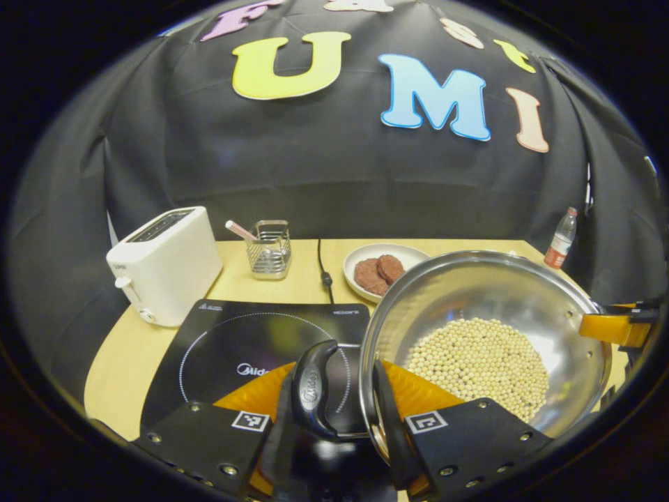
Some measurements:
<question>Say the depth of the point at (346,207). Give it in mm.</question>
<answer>About 656 mm.</answer>
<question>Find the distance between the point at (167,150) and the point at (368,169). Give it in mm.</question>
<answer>About 635 mm.</answer>
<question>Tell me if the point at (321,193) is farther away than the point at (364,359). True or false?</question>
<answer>True.</answer>
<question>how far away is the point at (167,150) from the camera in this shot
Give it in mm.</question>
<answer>About 478 mm.</answer>
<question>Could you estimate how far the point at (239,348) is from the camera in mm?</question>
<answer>About 246 mm.</answer>
